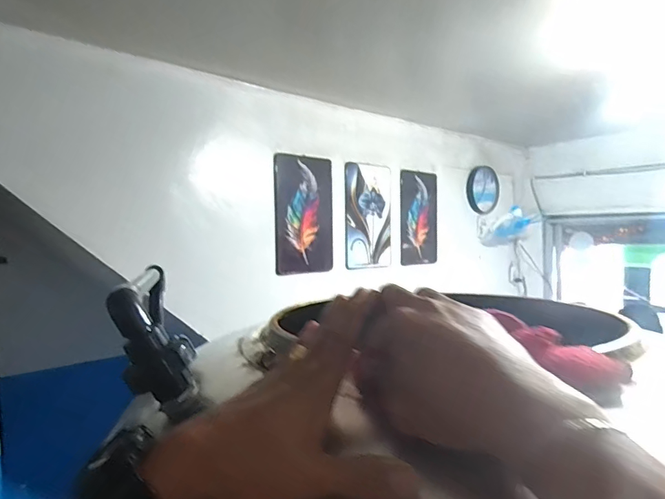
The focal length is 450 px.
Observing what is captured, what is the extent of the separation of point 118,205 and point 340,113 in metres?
1.02

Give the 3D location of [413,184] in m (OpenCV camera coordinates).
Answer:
(0.437, -0.352, 2.418)

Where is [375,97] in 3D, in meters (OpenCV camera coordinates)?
(0.235, -0.839, 2.462)

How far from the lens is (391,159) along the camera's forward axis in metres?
2.30

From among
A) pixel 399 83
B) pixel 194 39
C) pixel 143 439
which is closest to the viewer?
pixel 143 439

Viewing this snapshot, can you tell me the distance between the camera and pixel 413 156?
241.4cm

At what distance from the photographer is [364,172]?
2.17m

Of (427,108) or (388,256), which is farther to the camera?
(427,108)

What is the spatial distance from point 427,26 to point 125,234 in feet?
6.01

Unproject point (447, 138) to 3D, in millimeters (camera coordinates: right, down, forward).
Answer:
(671, -650, 2608)

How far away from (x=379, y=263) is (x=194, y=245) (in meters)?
0.89

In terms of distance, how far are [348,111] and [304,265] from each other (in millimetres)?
757

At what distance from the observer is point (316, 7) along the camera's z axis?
6.480 feet

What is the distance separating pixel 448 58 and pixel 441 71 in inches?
2.96

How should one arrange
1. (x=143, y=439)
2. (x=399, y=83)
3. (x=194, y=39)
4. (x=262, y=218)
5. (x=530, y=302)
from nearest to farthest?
1. (x=143, y=439)
2. (x=530, y=302)
3. (x=194, y=39)
4. (x=262, y=218)
5. (x=399, y=83)

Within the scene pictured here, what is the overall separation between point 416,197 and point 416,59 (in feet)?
2.50

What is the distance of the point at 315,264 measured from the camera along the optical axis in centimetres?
201.0

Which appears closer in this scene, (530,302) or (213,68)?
(530,302)

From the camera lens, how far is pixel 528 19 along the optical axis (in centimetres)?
244.2

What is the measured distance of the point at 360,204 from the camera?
2161 mm

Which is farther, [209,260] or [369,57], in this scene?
[369,57]

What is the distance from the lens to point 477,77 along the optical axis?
2.62m

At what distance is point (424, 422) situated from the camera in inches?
10.77
